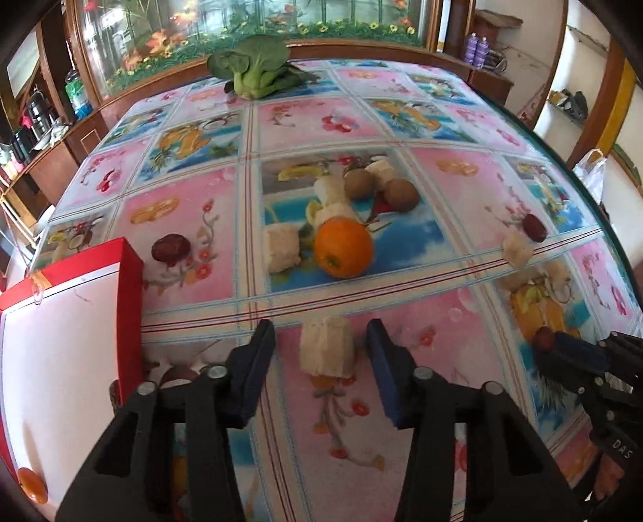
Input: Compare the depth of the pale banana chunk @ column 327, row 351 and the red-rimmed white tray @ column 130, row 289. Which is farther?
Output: The red-rimmed white tray
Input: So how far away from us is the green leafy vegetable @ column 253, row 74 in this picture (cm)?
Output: 25.5 cm
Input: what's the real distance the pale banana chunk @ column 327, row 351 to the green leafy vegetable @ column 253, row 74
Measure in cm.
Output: 34.6 cm
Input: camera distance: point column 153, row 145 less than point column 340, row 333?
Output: No
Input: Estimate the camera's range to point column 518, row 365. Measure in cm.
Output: 10.6 cm
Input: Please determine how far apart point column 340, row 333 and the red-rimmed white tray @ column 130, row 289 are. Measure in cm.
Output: 12.6 cm
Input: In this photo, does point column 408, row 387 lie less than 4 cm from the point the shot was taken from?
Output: No
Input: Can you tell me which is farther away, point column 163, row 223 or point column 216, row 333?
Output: Point column 163, row 223
